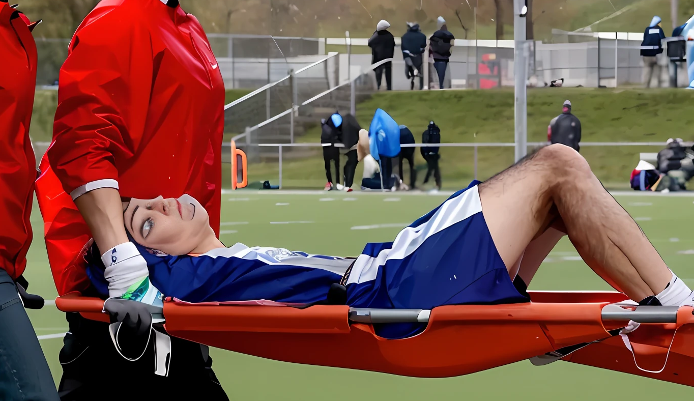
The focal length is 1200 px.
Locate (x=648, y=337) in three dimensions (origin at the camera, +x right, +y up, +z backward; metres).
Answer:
(0.91, -0.41, -3.57)

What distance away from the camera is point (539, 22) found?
59453 mm

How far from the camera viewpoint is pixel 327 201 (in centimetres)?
2162

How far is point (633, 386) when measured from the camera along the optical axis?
6680mm

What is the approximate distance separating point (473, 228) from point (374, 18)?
58459 millimetres

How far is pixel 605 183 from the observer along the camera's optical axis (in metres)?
27.4

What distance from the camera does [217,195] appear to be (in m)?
4.07

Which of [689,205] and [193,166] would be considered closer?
[193,166]

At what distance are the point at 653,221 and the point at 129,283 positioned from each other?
14044mm

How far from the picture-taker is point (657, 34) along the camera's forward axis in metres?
32.6

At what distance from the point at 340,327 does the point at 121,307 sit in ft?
2.10

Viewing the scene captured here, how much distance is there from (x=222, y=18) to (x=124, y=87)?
186ft

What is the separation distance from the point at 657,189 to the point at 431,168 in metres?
5.24

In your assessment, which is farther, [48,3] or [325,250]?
[48,3]

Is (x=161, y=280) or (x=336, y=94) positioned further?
(x=336, y=94)

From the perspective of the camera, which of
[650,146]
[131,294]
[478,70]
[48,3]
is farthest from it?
[48,3]

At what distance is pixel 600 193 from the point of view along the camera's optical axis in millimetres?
3587

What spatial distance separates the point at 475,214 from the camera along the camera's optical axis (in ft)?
12.1

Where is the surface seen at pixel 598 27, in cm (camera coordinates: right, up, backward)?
(1173, 806, -5577)

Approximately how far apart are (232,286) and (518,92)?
2231 cm

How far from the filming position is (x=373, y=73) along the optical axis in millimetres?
35753

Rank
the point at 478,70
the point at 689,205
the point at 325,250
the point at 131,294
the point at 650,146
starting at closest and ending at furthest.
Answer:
the point at 131,294 < the point at 325,250 < the point at 689,205 < the point at 650,146 < the point at 478,70

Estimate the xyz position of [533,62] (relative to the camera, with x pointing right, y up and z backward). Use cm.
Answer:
(621, 458, -3986)
